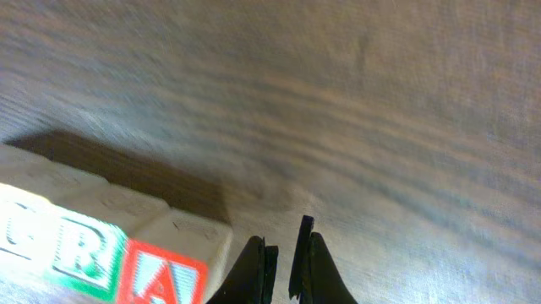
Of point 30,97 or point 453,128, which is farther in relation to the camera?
point 30,97

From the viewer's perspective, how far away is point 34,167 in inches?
4.55

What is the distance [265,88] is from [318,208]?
0.175 feet

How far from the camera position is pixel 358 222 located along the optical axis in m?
0.112

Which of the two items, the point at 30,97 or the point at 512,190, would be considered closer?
the point at 512,190

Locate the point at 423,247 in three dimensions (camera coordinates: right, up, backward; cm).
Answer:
(6.2, -3.9, -10.9)

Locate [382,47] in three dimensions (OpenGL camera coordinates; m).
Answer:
(0.042, 0.038, -0.101)

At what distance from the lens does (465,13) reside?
0.096 metres

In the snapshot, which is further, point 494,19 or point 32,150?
point 32,150

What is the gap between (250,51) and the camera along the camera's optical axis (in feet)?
0.354

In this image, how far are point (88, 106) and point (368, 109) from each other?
0.119 meters

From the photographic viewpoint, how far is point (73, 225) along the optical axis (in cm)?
9.6

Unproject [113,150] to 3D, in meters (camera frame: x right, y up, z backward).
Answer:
(-0.069, 0.000, -0.122)

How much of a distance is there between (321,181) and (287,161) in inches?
0.62

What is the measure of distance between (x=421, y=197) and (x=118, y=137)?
12.9 centimetres

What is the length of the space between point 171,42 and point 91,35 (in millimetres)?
36

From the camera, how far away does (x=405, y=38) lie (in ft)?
0.327

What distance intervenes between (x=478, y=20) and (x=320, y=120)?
0.064 m

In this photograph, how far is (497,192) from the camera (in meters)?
0.103

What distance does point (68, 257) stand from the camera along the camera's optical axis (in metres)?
0.098

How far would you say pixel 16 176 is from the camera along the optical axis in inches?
4.12
